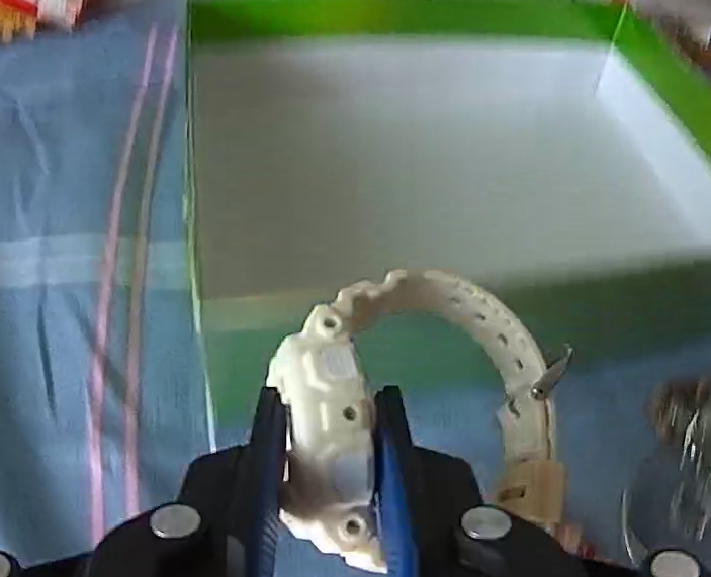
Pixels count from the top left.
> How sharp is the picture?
The picture is rather soft and grainy, with some blurring toward the edges.
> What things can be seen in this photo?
A cream wristwatch held in a black and blue gripper, an open green box with a pale inside, a blue striped cloth, and a clear shiny object at the right edge.
> The spot at column 544, row 285 and the spot at column 98, row 356: which one is nearer to the camera?
Of the spot at column 544, row 285 and the spot at column 98, row 356, the camera is closer to the spot at column 544, row 285.
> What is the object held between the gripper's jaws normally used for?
Telling the time
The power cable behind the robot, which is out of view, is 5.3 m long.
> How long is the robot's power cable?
5.3 m
> Tell me which of the cream watch at column 327, row 445 and the spot at column 574, row 484 is more distant from the lens.
Comparing the cream watch at column 327, row 445 with the spot at column 574, row 484, the object at greater depth is the spot at column 574, row 484.
> farther from camera: the spot at column 647, row 30 or the spot at column 176, row 21?
Of the spot at column 647, row 30 and the spot at column 176, row 21, the camera is farther from the spot at column 176, row 21.
> From this vantage point, how far off is the spot at column 131, row 36?
The camera sees the spot at column 131, row 36 at a depth of 15 inches.
